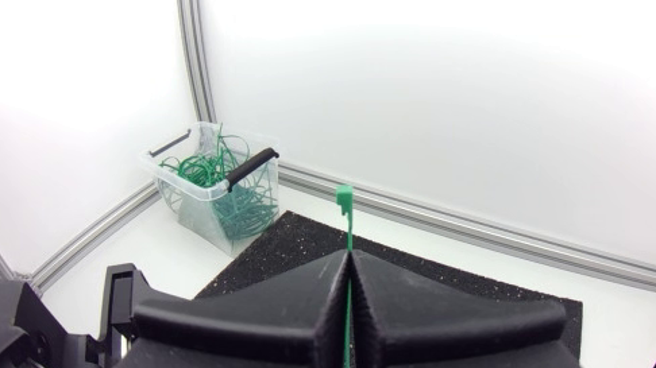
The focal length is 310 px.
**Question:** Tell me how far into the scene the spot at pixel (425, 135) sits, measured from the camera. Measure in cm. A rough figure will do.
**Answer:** That's 53 cm.

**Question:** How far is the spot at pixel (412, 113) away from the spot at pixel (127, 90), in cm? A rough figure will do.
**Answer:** It comes to 65 cm.

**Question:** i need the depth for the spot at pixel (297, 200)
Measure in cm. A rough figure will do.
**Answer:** Close to 69 cm.

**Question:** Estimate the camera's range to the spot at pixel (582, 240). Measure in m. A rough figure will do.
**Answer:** About 0.43 m from the camera.

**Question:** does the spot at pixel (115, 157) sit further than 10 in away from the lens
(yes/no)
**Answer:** yes

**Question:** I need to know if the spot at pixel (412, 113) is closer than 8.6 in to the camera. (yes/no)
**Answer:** no

